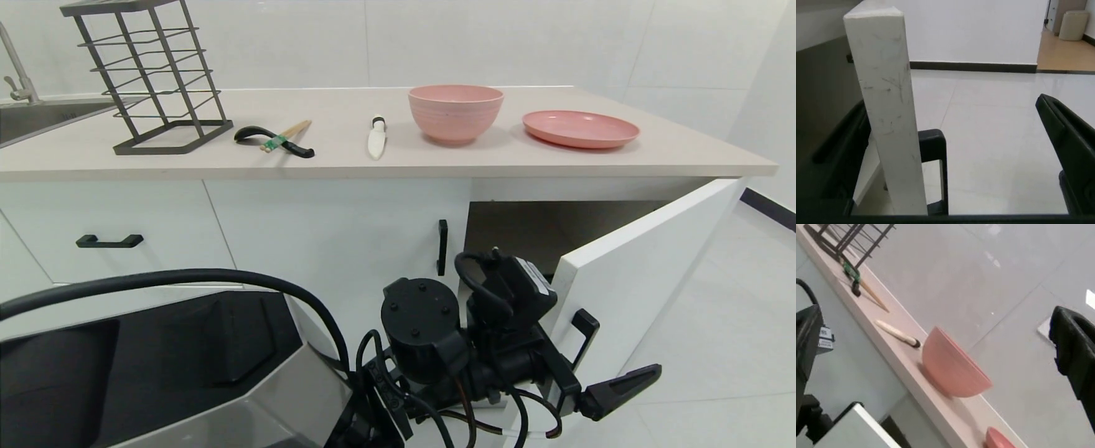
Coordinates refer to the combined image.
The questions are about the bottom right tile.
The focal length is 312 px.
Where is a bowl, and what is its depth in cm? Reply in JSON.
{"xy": [952, 370], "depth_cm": 50.9}
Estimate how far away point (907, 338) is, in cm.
60.5
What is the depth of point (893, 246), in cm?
142.9
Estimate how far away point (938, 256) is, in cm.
129.9
